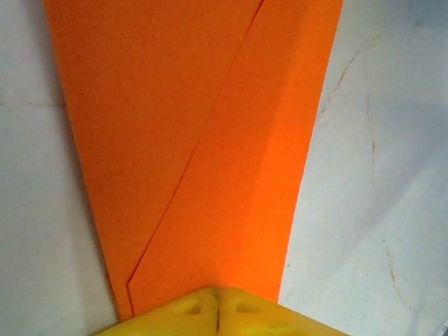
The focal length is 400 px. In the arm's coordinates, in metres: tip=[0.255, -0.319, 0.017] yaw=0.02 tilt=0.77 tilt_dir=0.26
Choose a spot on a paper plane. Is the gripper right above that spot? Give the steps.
Paper plane: at (193, 122)
Going straight down, the gripper lands at: (213, 305)
Offset right in the image ≈ -0.006 m
Offset up in the image ≈ 0.046 m
Image right, in the arm's axes = (cos(yaw), sin(yaw)) = (cos(0.02), sin(0.02)) = (1.000, 0.020)
Image up, in the arm's axes = (-sin(yaw), cos(yaw)) = (-0.020, 1.000)
Move = offset right · image right + offset up · image up = -0.006 · (1.000, 0.020) + 0.046 · (-0.020, 1.000) = (-0.007, 0.046) m
New position = tip + move = (0.255, -0.319) + (-0.007, 0.046) = (0.248, -0.273) m
Distance to move = √((-0.007)² + 0.046²) = 0.047 m
Lined up (within 0.02 m)? 0.047 ≥ 0.02, so no
